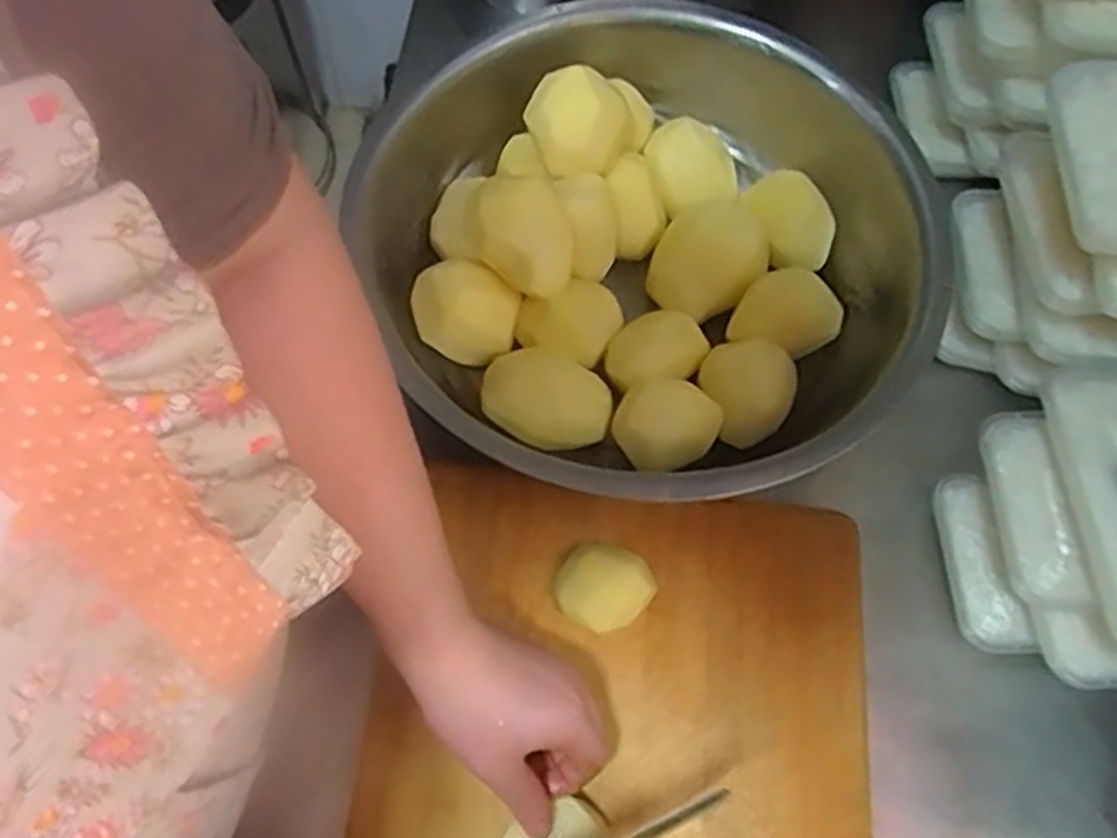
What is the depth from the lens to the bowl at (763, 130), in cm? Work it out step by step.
Edges: (344, 241), (952, 241)
Real size across the line of sight ≈ 43.0 cm
Size in pixels = 952 - 344 = 608 px
Focal length ≈ 850 px
Distance = focal length · real size / size in pixels = 850 · 43.0 / 608 = 60.1 cm
